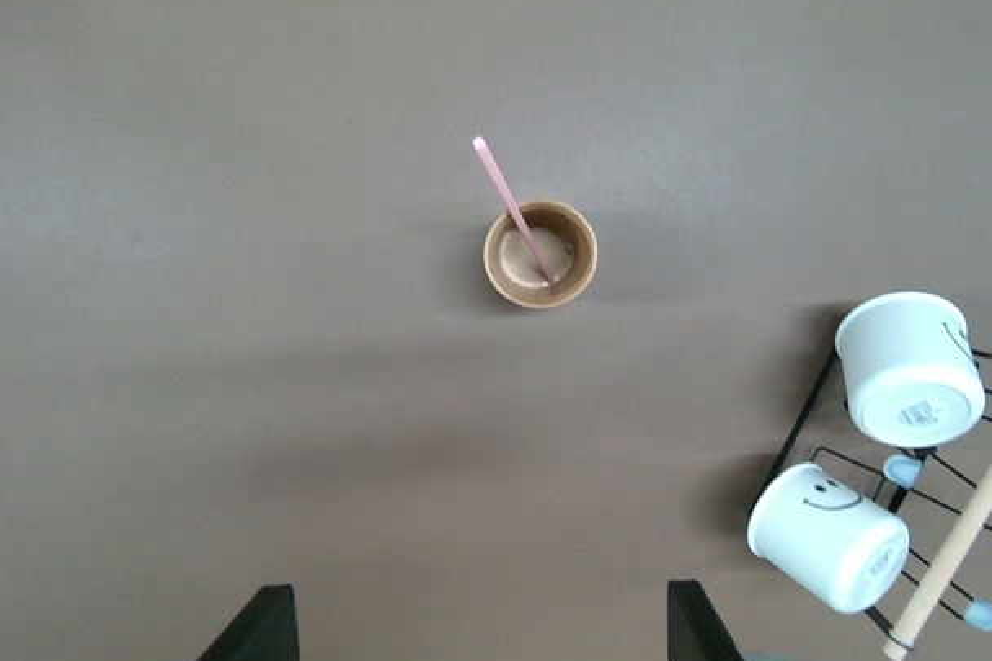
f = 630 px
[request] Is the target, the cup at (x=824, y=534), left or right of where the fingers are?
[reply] right
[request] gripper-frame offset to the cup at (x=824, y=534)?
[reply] right: 9.5 inches, then down: 4.3 inches, then forward: 11.9 inches
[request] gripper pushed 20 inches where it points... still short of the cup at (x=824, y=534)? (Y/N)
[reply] N
